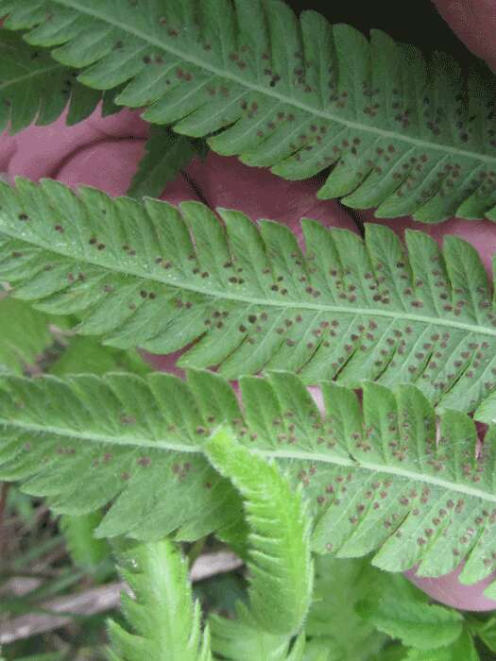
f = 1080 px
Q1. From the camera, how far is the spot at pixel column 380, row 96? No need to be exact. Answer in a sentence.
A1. Measured from the camera, the spot at pixel column 380, row 96 is 18 cm away.

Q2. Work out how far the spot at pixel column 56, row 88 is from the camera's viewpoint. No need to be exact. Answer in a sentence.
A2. From where the picture was taken, the spot at pixel column 56, row 88 is about 18 cm away.

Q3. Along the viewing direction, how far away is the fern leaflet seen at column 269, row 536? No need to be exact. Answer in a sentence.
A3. The range from the camera to the fern leaflet seen at column 269, row 536 is 16 cm.

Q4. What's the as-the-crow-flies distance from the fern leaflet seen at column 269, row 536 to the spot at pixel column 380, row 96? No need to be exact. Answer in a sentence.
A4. The fern leaflet seen at column 269, row 536 and the spot at pixel column 380, row 96 sit about 7 cm from each other.

